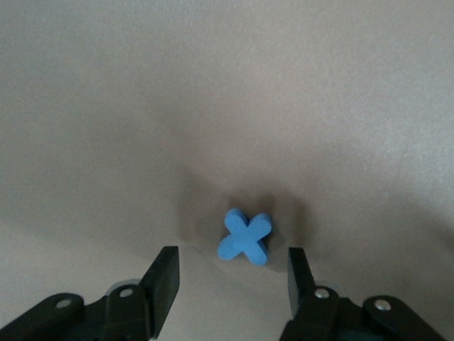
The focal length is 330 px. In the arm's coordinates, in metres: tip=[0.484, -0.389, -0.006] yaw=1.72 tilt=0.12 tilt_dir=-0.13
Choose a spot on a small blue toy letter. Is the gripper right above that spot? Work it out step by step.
Small blue toy letter: at (247, 234)
Spot straight below the gripper: (232, 274)
Offset right in the image ≈ 0.008 m
Offset up in the image ≈ 0.027 m
Image right, in the arm's axes = (cos(yaw), sin(yaw)) = (cos(1.72), sin(1.72)) = (-0.149, 0.989)
Image up, in the arm's axes = (-sin(yaw), cos(yaw)) = (-0.989, -0.149)
Move = offset right · image right + offset up · image up = 0.008 · (-0.149, 0.989) + 0.027 · (-0.989, -0.149) = (-0.028, 0.004) m
Goal = tip + move = (0.484, -0.389) + (-0.028, 0.004) = (0.456, -0.385) m
Length of the move = √((-0.028)² + 0.004²) = 0.028 m
Lined up (within 0.02 m)? 0.028 ≥ 0.02, so no
